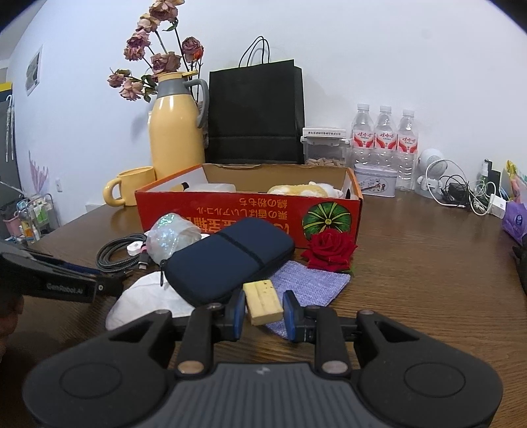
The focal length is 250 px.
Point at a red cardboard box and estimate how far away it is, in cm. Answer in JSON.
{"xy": [302, 216], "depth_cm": 28.5}
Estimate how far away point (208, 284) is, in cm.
19.0
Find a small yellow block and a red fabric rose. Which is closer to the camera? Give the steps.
Small yellow block: pixel (264, 307), depth ≈ 13.7 cm
Red fabric rose: pixel (330, 252), depth ≈ 25.0 cm
Depths: 13.7 < 25.0
Closer: small yellow block
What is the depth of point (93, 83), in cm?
79.7
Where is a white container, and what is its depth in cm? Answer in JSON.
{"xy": [375, 180], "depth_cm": 51.2}
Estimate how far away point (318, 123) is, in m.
0.627
